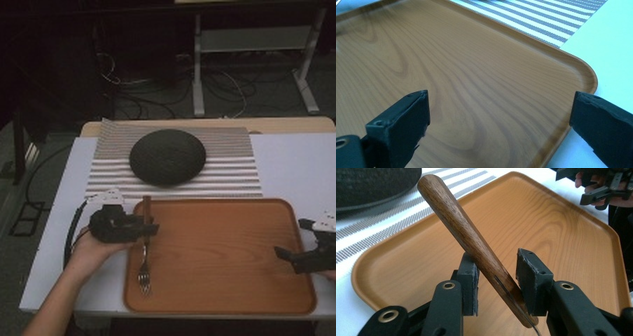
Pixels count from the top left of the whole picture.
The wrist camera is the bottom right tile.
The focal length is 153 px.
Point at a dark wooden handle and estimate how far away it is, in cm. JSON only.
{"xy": [465, 231], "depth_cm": 8.0}
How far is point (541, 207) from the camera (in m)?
0.304
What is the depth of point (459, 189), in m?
0.261
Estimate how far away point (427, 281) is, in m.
0.142
